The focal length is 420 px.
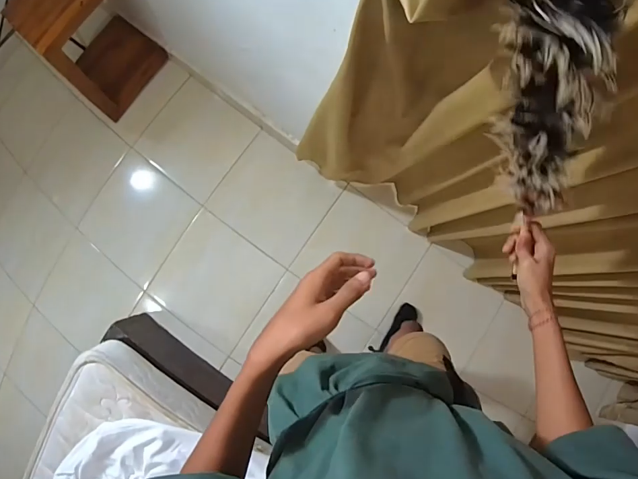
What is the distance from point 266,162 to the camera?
1.542 m

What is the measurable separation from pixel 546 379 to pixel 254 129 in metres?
1.364

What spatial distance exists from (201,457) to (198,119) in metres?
1.401

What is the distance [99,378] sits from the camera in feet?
3.083

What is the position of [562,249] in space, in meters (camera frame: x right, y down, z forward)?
(0.524, 0.030, 0.786)

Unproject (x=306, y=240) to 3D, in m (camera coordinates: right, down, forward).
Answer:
(-0.045, 0.005, 1.533)

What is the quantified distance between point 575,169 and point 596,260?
31.6 centimetres

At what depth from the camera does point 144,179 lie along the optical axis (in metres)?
1.567

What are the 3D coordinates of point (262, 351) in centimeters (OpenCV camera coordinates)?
(-6.0, 11.4, 41.3)

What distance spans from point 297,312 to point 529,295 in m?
0.336

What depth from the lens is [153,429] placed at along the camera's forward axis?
91.8 centimetres

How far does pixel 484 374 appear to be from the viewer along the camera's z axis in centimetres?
140.7

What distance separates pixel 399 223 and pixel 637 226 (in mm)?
1023

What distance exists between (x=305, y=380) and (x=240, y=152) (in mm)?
1129

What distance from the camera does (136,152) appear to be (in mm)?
1544

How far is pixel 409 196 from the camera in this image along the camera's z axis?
1462mm

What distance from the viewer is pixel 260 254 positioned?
1.497 m

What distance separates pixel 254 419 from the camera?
0.432 m
